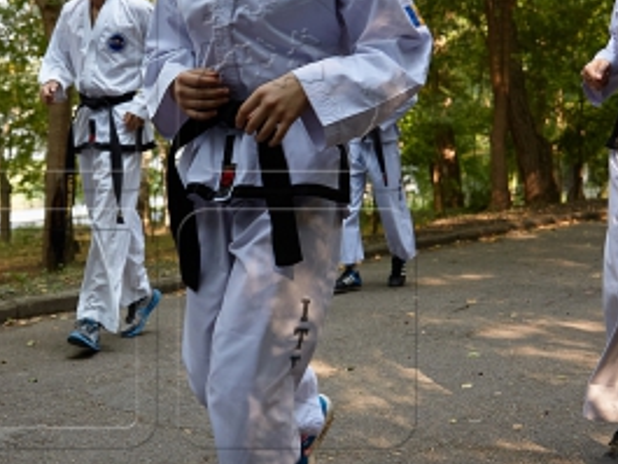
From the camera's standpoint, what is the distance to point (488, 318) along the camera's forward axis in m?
8.27

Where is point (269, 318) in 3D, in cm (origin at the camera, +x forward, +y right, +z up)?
(318, -11, -23)

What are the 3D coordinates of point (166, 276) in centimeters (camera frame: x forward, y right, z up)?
(1013, -124, -39)

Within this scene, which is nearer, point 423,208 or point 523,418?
point 523,418

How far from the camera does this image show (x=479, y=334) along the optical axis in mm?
7630

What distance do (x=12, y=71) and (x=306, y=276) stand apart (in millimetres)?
14287

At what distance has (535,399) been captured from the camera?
5.87m

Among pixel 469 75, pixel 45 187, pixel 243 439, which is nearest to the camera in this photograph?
pixel 243 439

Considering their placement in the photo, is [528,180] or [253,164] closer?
[253,164]

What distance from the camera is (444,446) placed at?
16.5ft

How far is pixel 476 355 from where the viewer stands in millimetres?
6946

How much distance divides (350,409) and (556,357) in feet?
5.55

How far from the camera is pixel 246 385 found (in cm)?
317

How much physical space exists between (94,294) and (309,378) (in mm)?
3797

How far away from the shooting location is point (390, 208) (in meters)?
9.58

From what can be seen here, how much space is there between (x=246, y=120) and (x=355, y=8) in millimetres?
453

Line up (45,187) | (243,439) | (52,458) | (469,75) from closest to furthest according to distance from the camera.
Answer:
1. (243,439)
2. (52,458)
3. (45,187)
4. (469,75)

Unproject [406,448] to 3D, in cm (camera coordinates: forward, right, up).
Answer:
(501, 40, -91)

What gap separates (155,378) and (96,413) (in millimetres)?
822

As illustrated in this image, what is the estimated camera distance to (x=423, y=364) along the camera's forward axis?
22.0 feet

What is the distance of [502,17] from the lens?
17162mm

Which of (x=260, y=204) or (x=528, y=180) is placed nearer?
(x=260, y=204)

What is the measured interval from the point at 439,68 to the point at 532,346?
51.6ft
